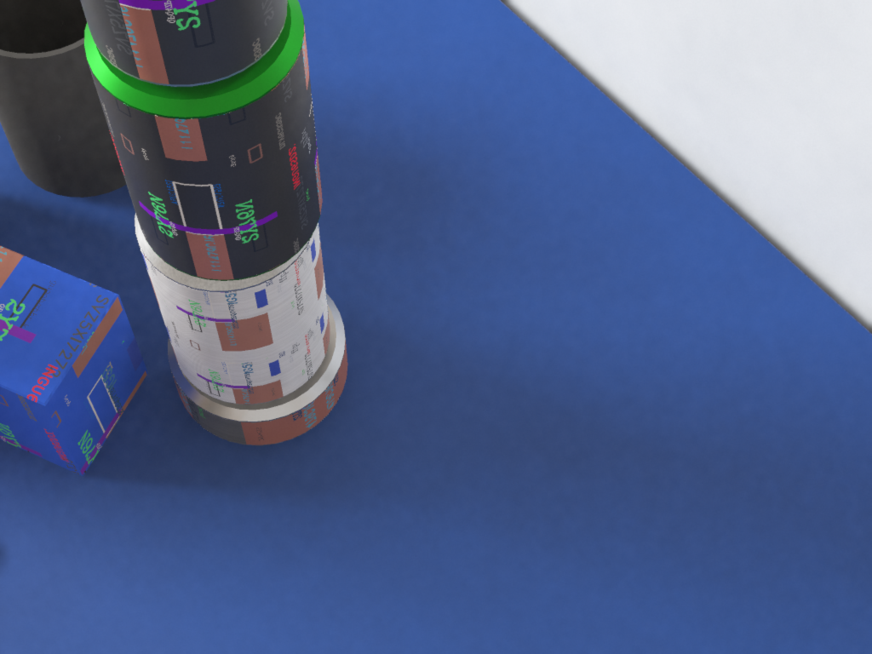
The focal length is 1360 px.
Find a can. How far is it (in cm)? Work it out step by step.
Pixel: (220, 159)
Endpoints: (117, 156), (315, 134)
Span in pixels = √((315 − 117)² + (156 − 134)²) = 199 px
True span ≈ 7.1 cm
Distance = focal length × true span ÷ span in pixels = 1360 × 7.1 ÷ 199 = 48.5 cm
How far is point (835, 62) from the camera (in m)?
0.612
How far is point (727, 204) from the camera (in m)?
0.733
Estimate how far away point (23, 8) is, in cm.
70.1
